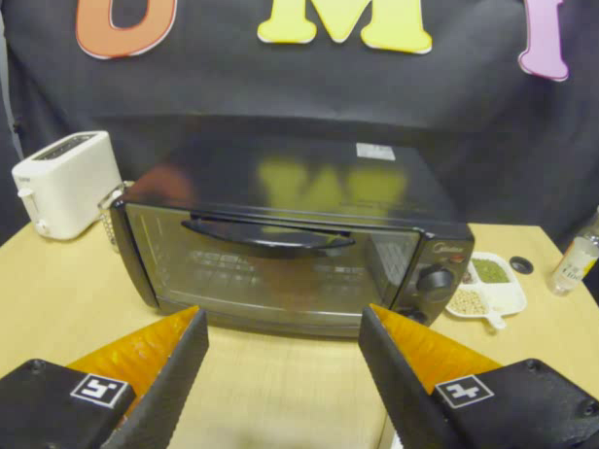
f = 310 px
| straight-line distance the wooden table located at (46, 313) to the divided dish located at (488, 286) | 66.0 cm |
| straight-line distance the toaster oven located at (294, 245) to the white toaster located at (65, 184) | 44.4 cm |
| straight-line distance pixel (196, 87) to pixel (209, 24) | 16.1 cm |
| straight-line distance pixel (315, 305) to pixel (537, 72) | 73.3 cm |
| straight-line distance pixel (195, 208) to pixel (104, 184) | 42.3 cm |
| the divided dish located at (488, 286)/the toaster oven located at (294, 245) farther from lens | The divided dish |
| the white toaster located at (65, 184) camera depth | 42.4 cm |
